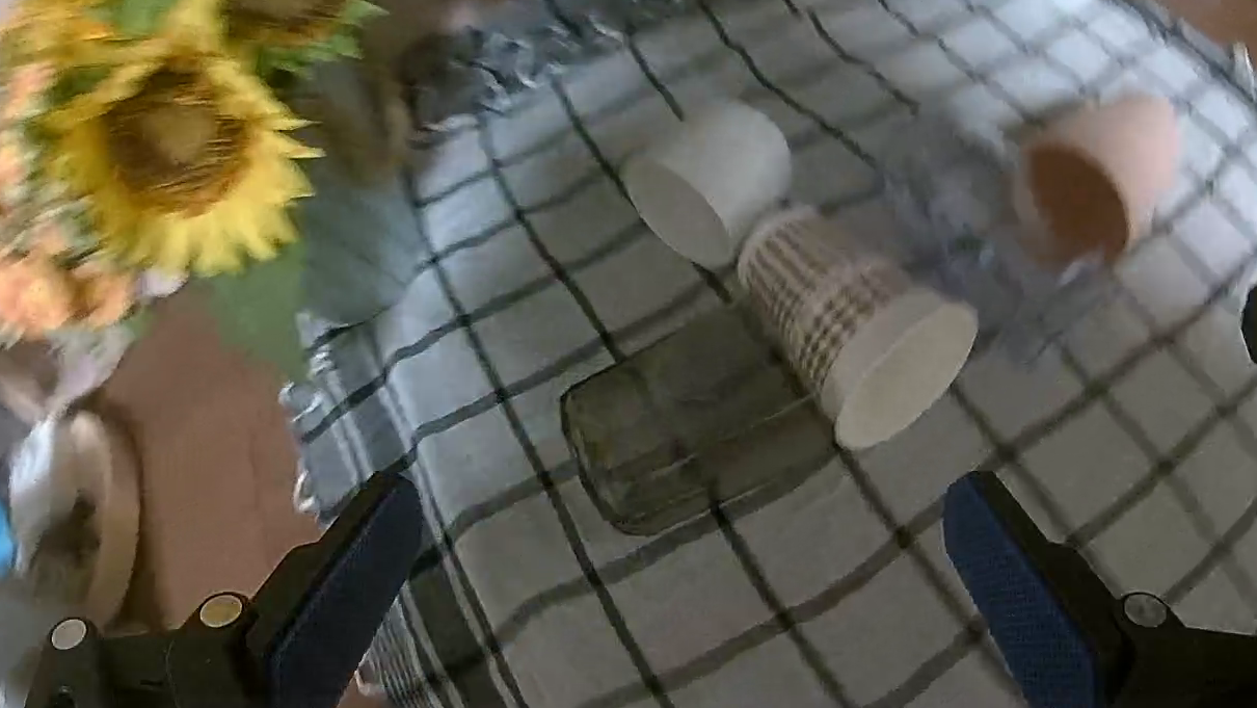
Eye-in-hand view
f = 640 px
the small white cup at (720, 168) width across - 58 mm
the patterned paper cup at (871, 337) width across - 59 mm
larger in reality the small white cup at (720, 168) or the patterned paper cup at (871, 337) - The patterned paper cup
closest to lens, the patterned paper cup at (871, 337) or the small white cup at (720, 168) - The patterned paper cup
